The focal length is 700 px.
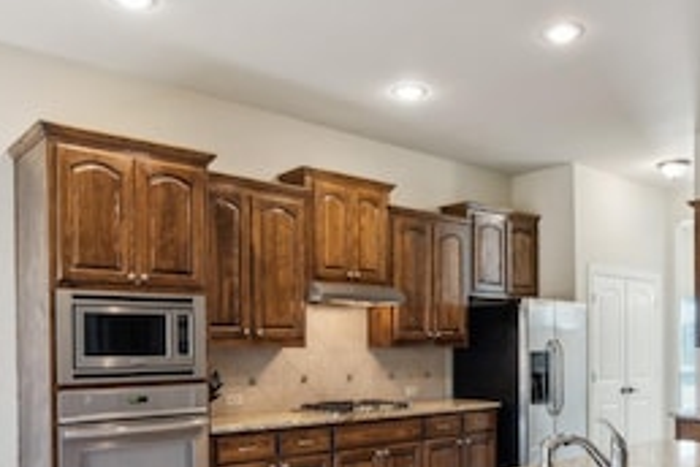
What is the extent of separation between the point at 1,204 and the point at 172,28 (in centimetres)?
125

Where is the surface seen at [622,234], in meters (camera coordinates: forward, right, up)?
(6.28, 2.50, -0.04)

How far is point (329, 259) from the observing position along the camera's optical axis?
4.62m

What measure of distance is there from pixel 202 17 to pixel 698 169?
350cm

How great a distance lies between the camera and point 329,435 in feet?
13.3

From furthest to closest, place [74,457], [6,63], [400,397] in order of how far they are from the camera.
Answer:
[400,397] > [6,63] > [74,457]

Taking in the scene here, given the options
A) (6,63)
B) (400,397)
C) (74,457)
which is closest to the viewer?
(74,457)

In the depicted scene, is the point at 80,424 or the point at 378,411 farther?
the point at 378,411

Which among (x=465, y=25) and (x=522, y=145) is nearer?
(x=465, y=25)

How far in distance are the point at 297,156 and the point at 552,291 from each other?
2434 millimetres

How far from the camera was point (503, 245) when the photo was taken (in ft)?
18.4

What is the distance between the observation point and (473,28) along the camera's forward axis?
141 inches

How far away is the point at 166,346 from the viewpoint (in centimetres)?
359

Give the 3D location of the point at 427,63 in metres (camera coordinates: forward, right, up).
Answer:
(4.02, 0.45, 0.88)

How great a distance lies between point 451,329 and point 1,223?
3.00 m

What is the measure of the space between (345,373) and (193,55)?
7.46 ft

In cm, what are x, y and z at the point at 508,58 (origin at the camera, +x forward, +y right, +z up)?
(391, 87, 90)

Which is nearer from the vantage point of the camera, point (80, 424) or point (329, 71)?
point (80, 424)

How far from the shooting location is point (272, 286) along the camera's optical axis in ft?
14.2

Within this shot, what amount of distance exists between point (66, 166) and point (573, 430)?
377cm

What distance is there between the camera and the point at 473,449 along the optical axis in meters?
4.81

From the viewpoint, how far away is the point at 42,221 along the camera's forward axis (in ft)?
11.4

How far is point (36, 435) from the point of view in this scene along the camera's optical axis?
3424 mm
